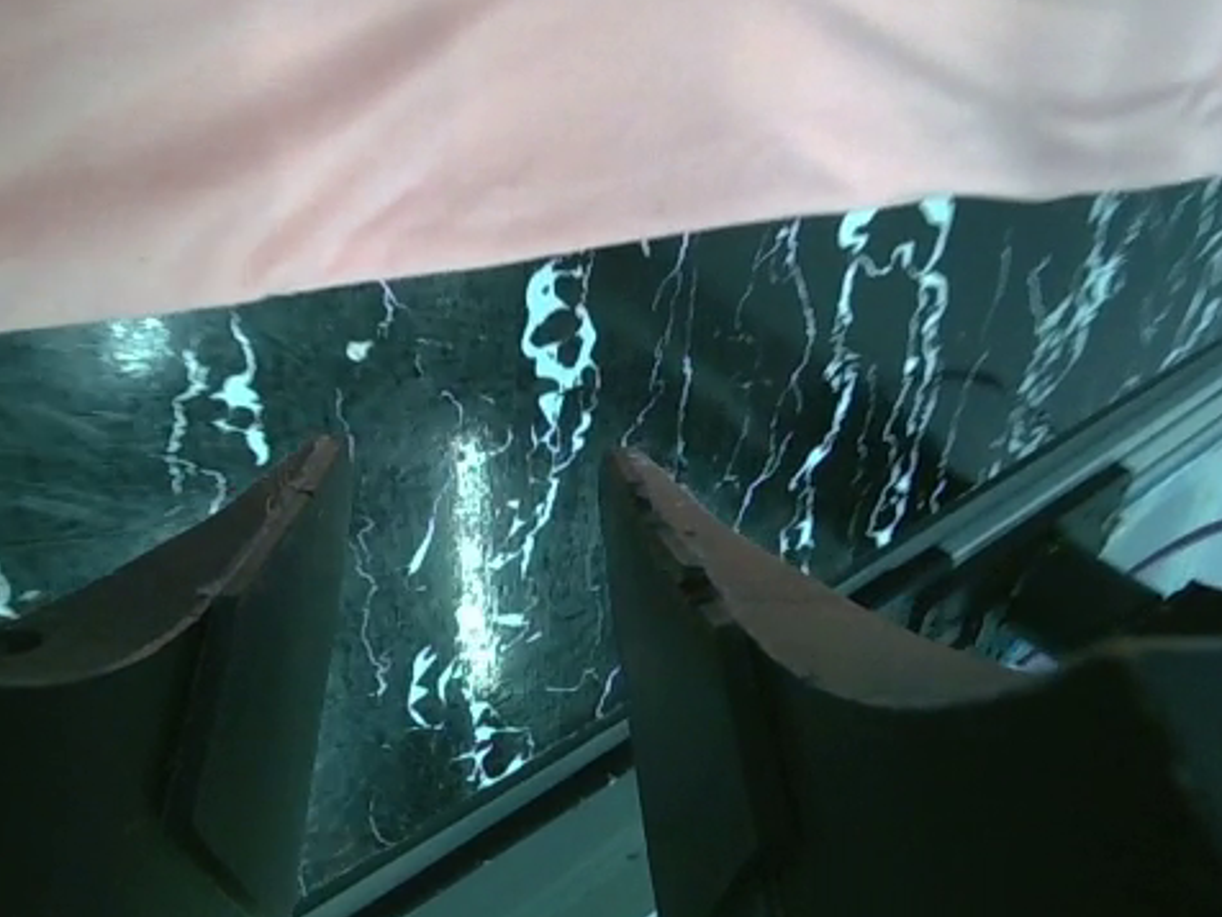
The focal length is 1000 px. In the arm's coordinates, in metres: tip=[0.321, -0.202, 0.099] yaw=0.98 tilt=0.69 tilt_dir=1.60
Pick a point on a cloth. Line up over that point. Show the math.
Cloth: at (68, 14)
Spot straight below the gripper: (257, 275)
Gap right in the picture: about -0.030 m
Gap up in the picture: about 0.056 m
Picture right, in the arm's axes = (cos(yaw), sin(yaw)) = (cos(0.98), sin(0.98)) = (0.557, 0.830)
Picture up, in the arm's axes = (-sin(yaw), cos(yaw)) = (-0.830, 0.557)
Move = gap right * picture right + gap up * picture up = -0.030 * (0.557, 0.830) + 0.056 * (-0.830, 0.557) = (-0.063, 0.006) m
Goal = tip + move = (0.321, -0.202) + (-0.063, 0.006) = (0.258, -0.196) m
Length of the move = sqrt((-0.063)^2 + 0.006^2) = 0.063 m
Already lined up (within 0.02 m)? 0.063 >= 0.02, so no
